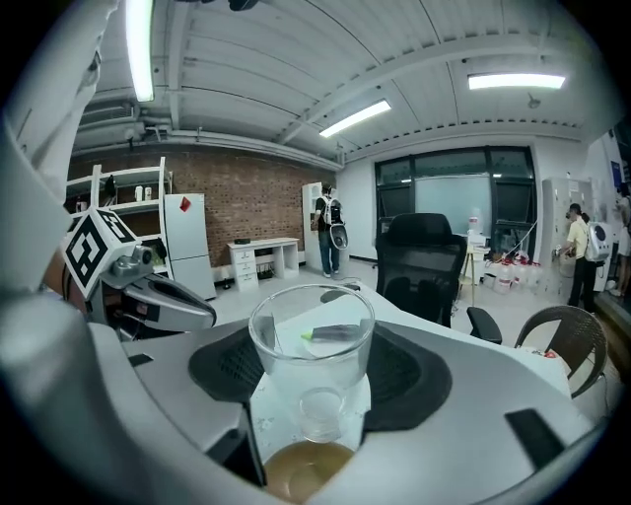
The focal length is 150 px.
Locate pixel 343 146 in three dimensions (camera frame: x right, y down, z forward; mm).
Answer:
(661, -2514, 3279)

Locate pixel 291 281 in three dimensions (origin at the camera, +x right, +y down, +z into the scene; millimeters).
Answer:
(-471, 624, 2694)

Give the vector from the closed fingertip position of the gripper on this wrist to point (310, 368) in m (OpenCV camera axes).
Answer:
(0.004, -0.002, -0.054)

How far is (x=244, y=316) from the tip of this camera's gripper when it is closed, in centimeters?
193.2

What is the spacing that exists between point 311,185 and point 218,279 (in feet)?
9.081

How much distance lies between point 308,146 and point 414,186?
2.691m

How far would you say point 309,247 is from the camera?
358.3cm

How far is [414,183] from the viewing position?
114.27 inches

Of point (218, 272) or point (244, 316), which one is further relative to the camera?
point (218, 272)

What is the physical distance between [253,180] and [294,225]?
52.68 inches

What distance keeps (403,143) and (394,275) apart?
10.687 ft

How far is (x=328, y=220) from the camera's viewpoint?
262.1 cm

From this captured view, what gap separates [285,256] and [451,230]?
283.5 cm

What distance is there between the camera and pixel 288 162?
10.535 ft

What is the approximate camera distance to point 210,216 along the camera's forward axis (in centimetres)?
233.0

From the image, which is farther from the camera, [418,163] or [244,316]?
[418,163]

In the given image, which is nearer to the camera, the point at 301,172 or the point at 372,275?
the point at 372,275

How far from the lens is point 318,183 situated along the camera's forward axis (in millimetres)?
3368

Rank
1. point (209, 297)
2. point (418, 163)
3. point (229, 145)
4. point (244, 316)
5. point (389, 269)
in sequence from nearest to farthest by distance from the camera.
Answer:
point (389, 269), point (244, 316), point (209, 297), point (229, 145), point (418, 163)

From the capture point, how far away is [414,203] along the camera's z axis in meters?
2.967

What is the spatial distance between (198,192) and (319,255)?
2.712m

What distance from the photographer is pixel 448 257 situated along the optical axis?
0.630m

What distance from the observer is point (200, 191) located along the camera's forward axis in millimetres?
2157

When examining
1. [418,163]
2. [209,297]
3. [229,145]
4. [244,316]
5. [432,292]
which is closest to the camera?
[432,292]

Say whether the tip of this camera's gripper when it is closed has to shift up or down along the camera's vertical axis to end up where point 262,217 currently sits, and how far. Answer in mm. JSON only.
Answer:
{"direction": "up", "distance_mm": 687}

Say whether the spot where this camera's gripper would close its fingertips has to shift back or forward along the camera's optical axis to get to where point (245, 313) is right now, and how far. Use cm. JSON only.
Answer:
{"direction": "forward", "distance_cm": 159.0}

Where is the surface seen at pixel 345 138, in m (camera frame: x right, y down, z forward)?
(0.642, -2.451, 2.900)
